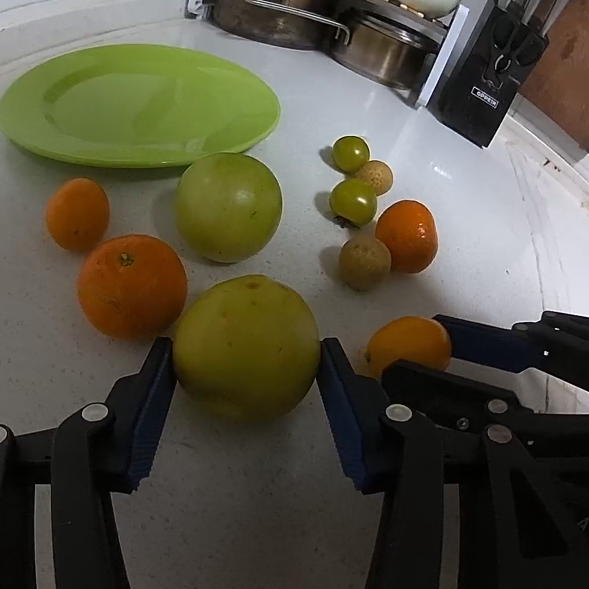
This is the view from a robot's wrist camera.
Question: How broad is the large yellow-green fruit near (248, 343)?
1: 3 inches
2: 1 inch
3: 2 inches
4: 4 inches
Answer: 3: 2 inches

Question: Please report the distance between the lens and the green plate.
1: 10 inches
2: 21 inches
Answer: 1: 10 inches

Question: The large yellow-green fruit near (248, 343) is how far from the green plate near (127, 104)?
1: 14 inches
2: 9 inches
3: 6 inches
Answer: 2: 9 inches

